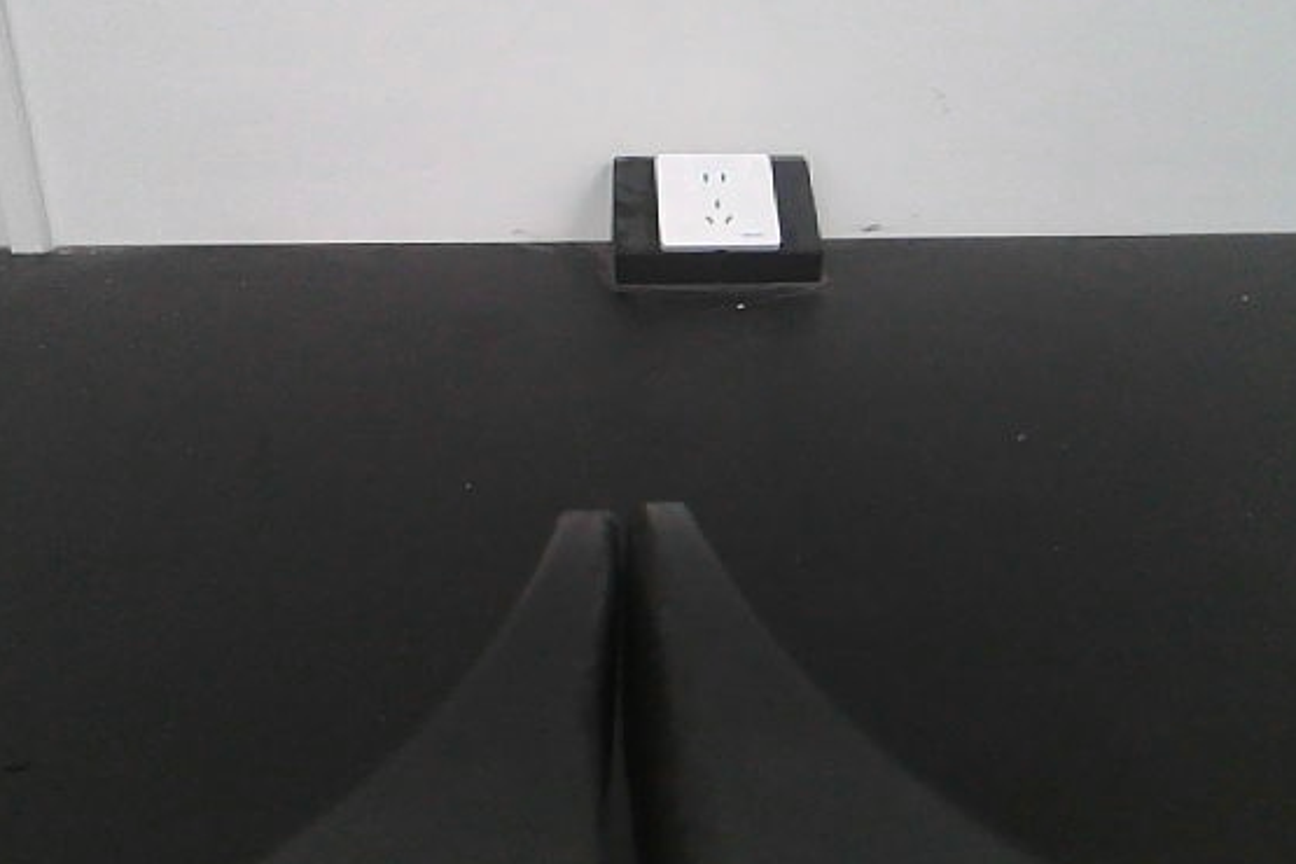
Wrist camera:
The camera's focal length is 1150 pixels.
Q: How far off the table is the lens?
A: 32.2 cm
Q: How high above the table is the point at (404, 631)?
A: 0.0 cm
